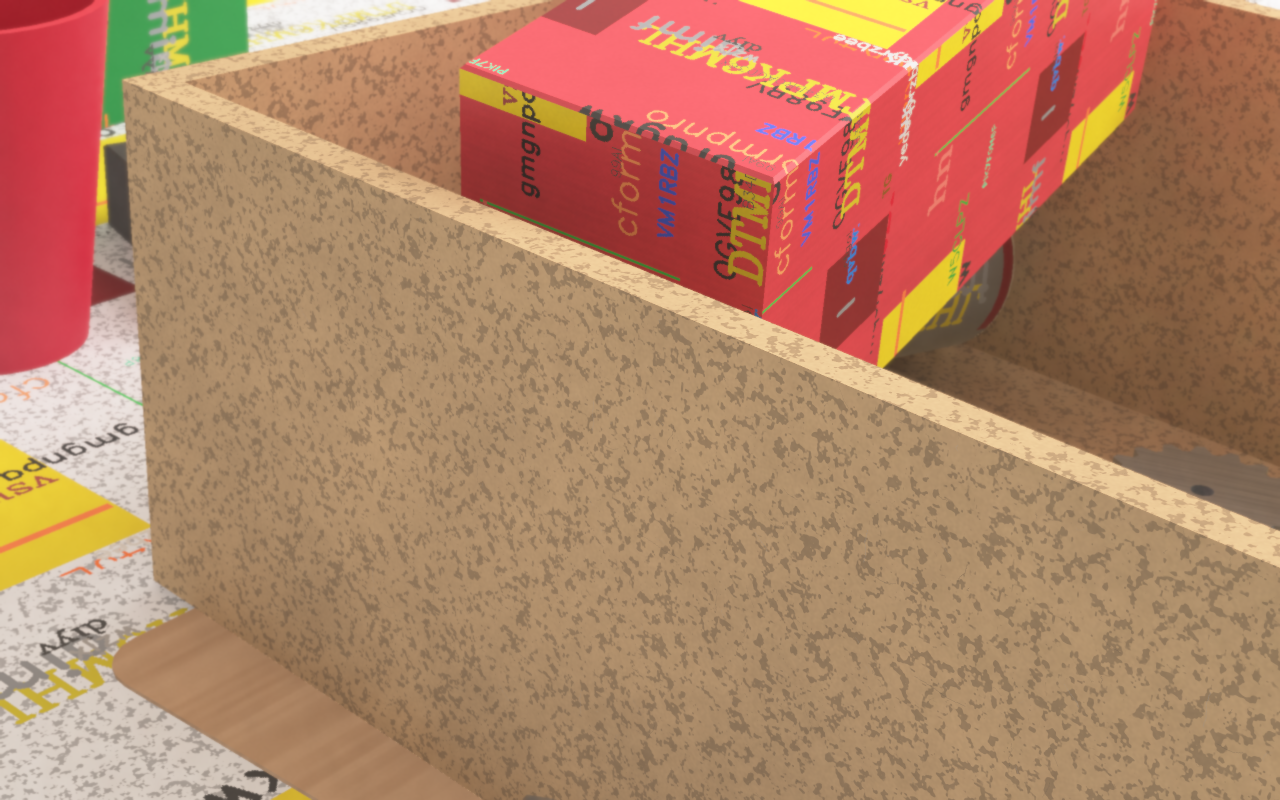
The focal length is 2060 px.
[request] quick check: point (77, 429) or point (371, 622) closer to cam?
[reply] Point (371, 622)
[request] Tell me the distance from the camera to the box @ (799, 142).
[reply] About 36cm
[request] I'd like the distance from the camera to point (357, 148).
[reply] About 47cm
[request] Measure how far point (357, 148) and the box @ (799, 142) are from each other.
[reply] About 14cm
